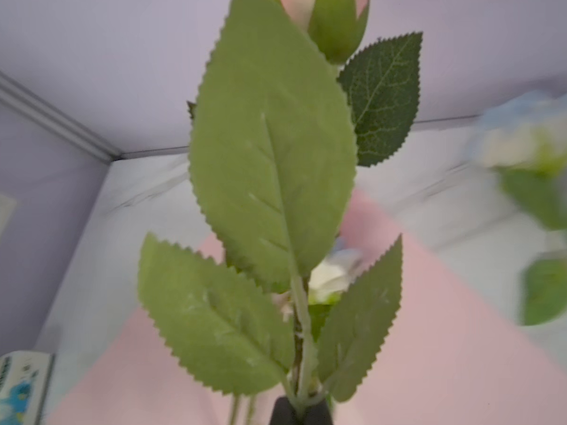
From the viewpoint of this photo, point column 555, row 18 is 0.222 m away.
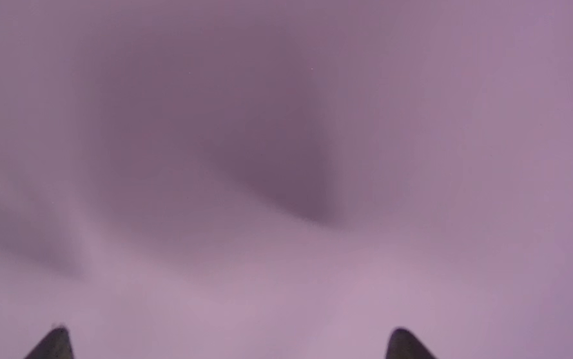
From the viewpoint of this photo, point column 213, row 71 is 0.100 m away.
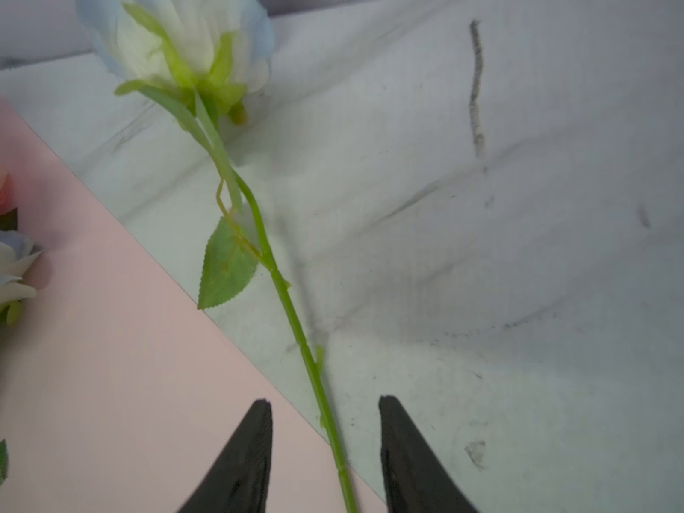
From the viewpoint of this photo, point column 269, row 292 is 0.153 m away.
